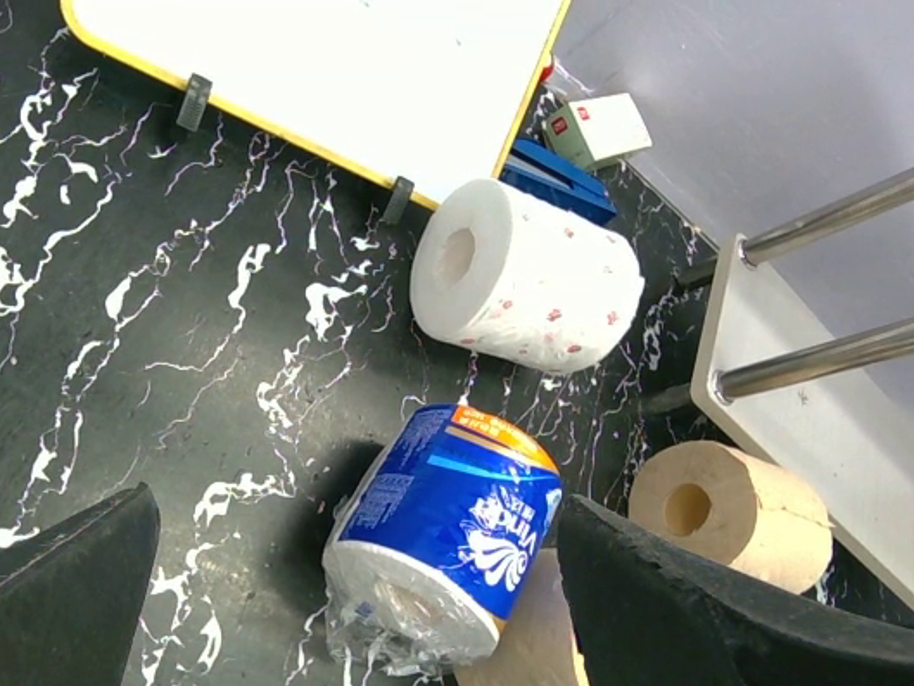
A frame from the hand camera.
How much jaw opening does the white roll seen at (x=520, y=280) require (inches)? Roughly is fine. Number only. 4
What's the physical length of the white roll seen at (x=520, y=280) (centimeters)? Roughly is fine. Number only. 15
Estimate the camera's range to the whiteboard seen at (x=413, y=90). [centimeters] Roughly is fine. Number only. 45
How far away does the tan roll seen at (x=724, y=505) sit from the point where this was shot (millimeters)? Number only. 483
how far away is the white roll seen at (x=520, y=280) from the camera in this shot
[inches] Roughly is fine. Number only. 16
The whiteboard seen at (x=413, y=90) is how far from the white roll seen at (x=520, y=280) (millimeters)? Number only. 153
